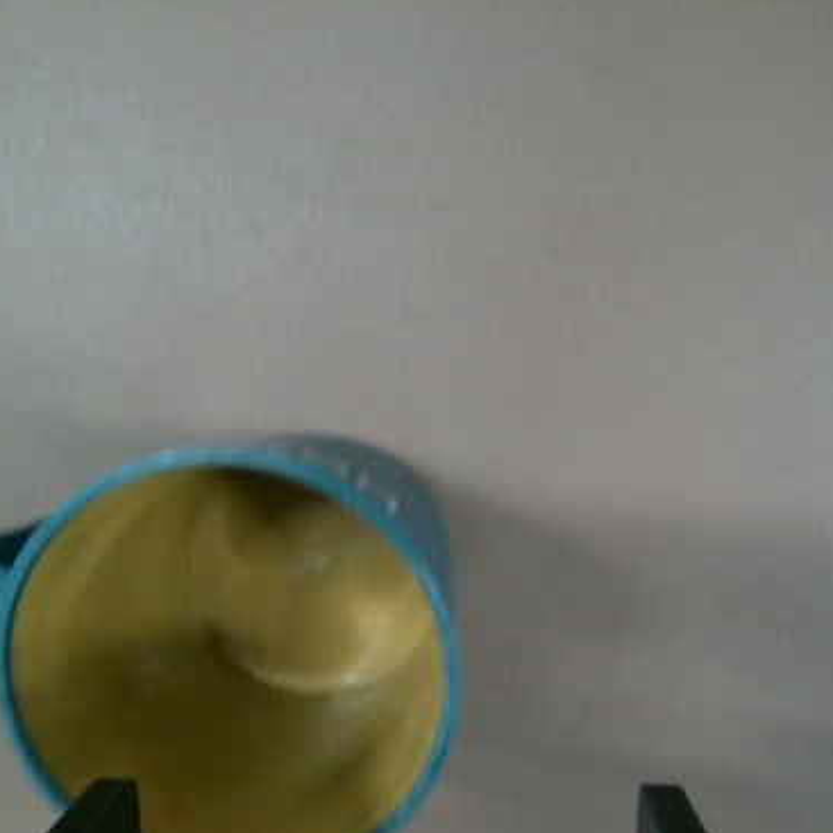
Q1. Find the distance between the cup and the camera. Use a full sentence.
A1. Looking through the camera, the cup is about 251 mm away.

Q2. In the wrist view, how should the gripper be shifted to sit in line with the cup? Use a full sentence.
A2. Aligning the claw with the cup in the gripper frame takes 56 mm left and 8 mm up.

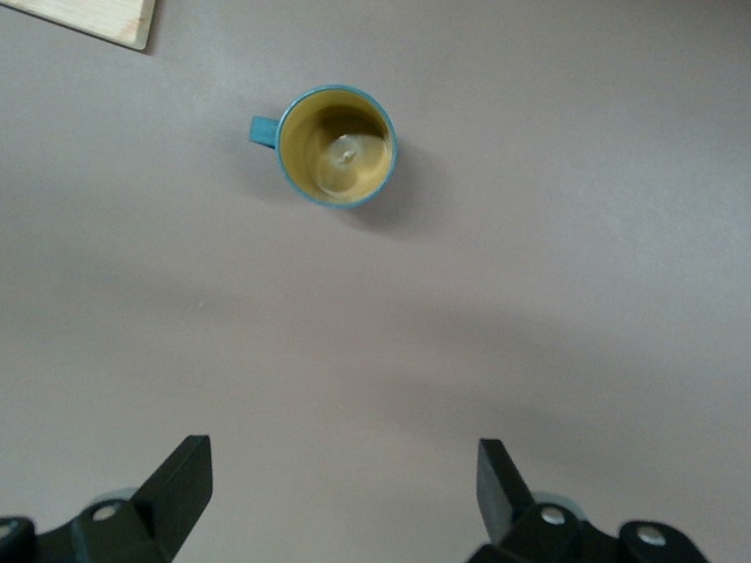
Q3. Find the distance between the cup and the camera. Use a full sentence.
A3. Looking through the camera, the cup is about 398 mm away.

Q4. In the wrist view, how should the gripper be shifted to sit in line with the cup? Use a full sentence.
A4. Aligning the claw with the cup in the gripper frame takes 27 mm left and 157 mm up.

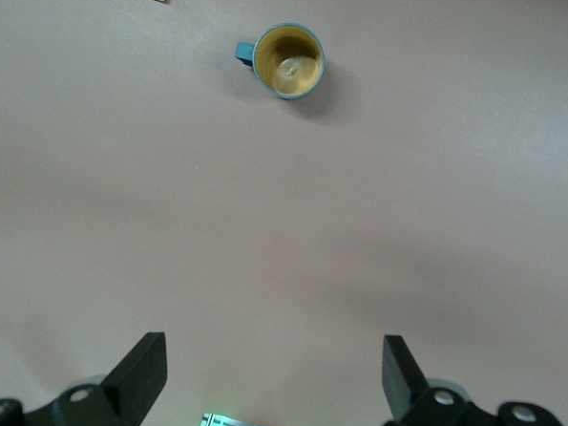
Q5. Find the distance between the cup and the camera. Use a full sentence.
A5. Looking through the camera, the cup is about 510 mm away.

